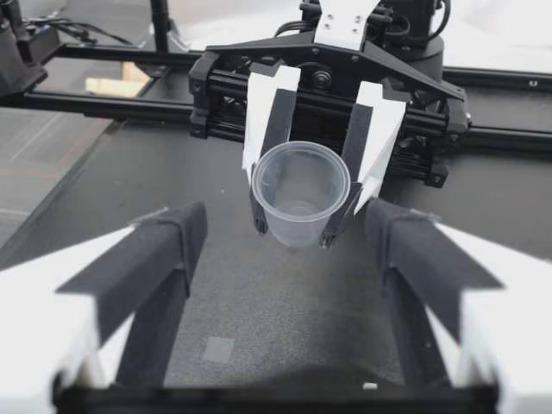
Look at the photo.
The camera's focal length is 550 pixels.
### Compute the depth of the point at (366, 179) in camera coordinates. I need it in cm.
27.0 centimeters

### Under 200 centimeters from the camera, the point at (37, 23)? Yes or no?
yes

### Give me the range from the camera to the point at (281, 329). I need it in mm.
403 millimeters

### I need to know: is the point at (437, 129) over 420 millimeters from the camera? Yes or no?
no

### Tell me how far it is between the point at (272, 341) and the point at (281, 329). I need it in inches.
0.5 inches

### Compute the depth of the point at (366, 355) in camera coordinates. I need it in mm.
383 millimeters

